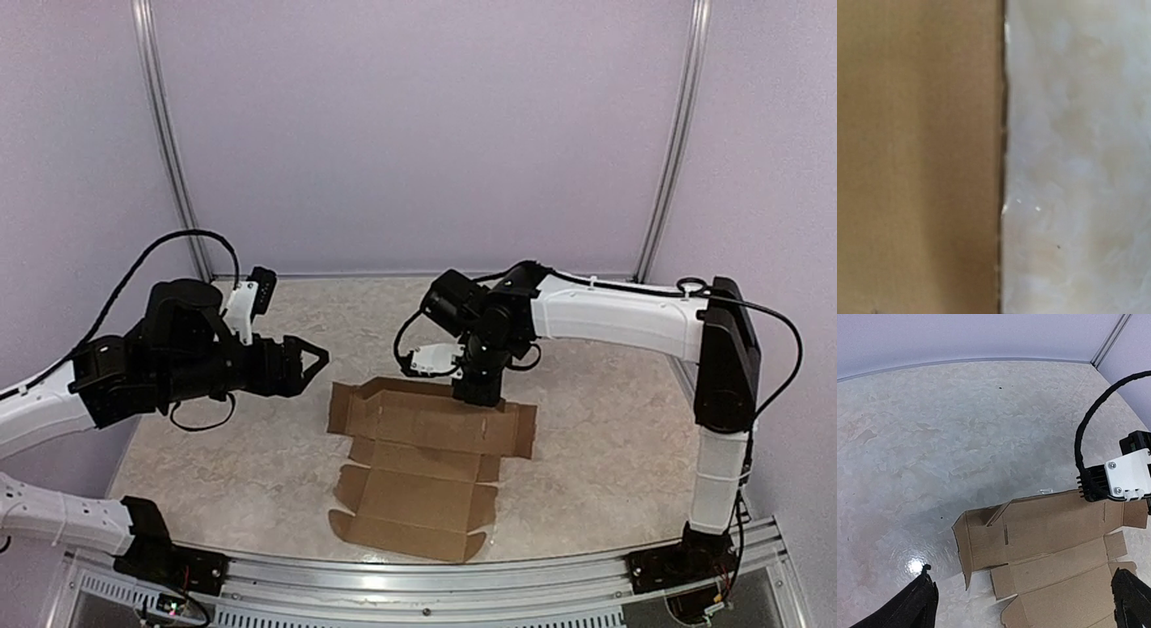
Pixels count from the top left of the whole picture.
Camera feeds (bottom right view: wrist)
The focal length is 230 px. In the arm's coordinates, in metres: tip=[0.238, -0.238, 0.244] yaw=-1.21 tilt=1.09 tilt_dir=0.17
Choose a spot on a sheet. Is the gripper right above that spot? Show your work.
Sheet: at (1053, 543)
Spot straight below the gripper: (966, 600)
Offset right in the picture ≈ 0.127 m
Offset up in the picture ≈ 0.091 m
Picture right, in the arm's axes = (cos(yaw), sin(yaw)) = (cos(-1.21), sin(-1.21)) = (0.353, -0.936)
Picture up, in the arm's axes = (-sin(yaw), cos(yaw)) = (0.936, 0.353)
Move = offset right * picture right + offset up * picture up = 0.127 * (0.353, -0.936) + 0.091 * (0.936, 0.353) = (0.130, -0.087) m
New position = tip + move = (0.238, -0.238) + (0.130, -0.087) = (0.368, -0.325) m
Length of the move = sqrt(0.130^2 + (-0.087)^2) = 0.156 m
Lined up (within 0.02 m)? 0.156 >= 0.02, so no
